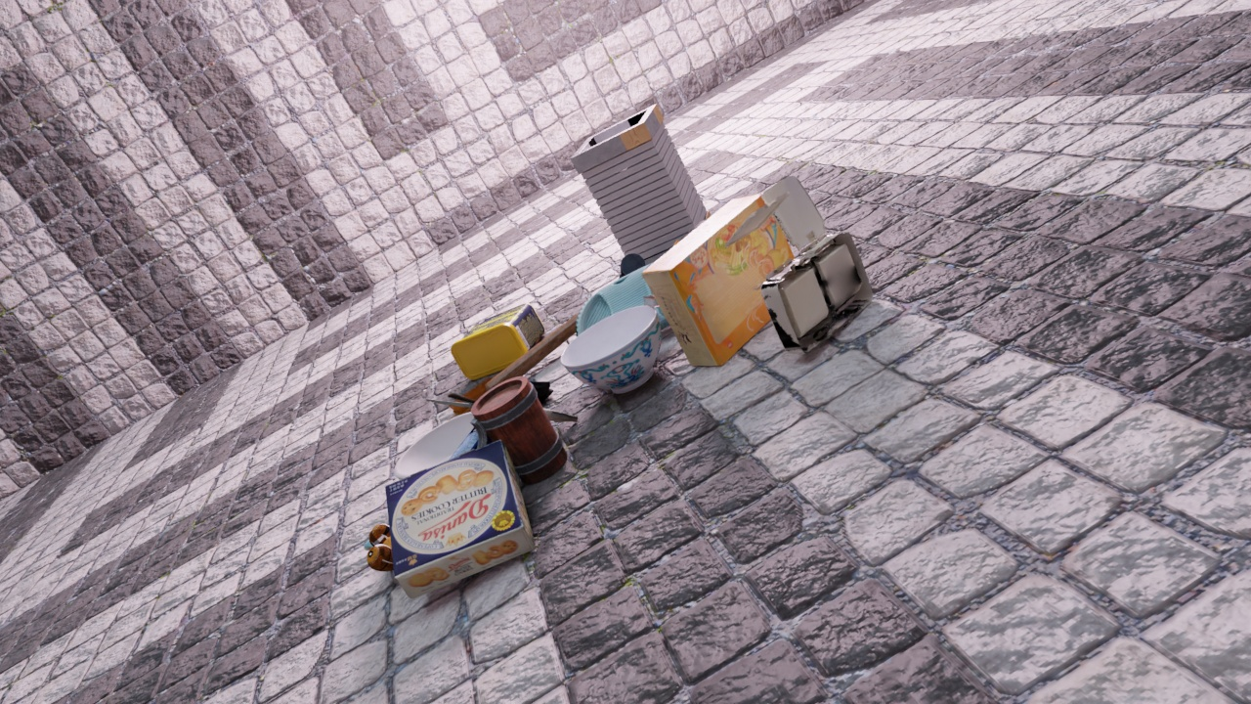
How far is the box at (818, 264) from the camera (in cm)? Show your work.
Edges: (764, 191), (836, 326)
Physical size ≈ 17.8 cm
Size in the image = √((836 - 764)² + (326 - 191)²) = 153 px
Focal length ≈ 900 px
Depth = focal length × physical size / size in the image = 900 × 17.8 / 153 = 104.7 cm
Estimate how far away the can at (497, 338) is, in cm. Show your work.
Edges: (459, 368), (540, 319)
Physical size ≈ 16.5 cm
Size in the image = √((540 - 459)² + (368 - 319)²) = 95 px
Depth = focal length × physical size / size in the image = 900 × 16.5 / 95 = 156.3 cm
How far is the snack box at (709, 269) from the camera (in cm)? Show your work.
Edges: (670, 327), (785, 235)
Physical size ≈ 19.2 cm
Size in the image = √((785 - 670)² + (327 - 235)²) = 147 px
Depth = focal length × physical size / size in the image = 900 × 19.2 / 147 = 117.6 cm
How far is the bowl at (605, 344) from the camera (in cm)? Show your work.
Edges: (561, 355), (658, 355)
Physical size ≈ 12.9 cm
Size in the image = 658 - 561 = 97 px
Depth = focal length × physical size / size in the image = 900 × 12.9 / 97 = 119.7 cm
